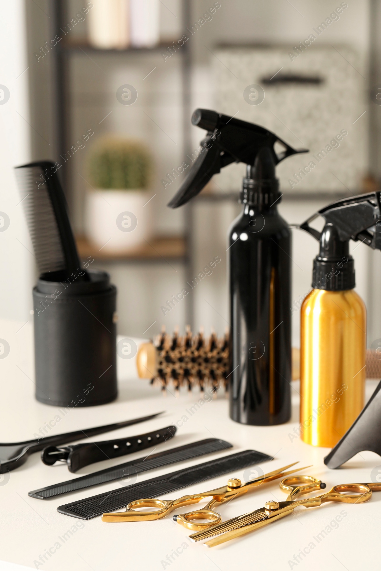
Which is nearer to the camera, would you say: the black wide-tooth comb near (x=48, y=220) or the gold scissors near (x=194, y=498)?
=> gold scissors
Estimate the distance between the camera and the spray bottle nozzle near (x=225, y=150). Answer in meters. Just the number.
=> 0.682
Depth reading at the black cylindrical comb holder near (x=75, y=340)? Answer in meters. Just the number.
=> 0.735
which one closer to camera, the black fine-tooth comb near (x=160, y=486) or the surface at (x=67, y=356)?
=> black fine-tooth comb near (x=160, y=486)
Is the surface at (x=76, y=387) more in the foreground than the surface at (x=47, y=473)?
=> no
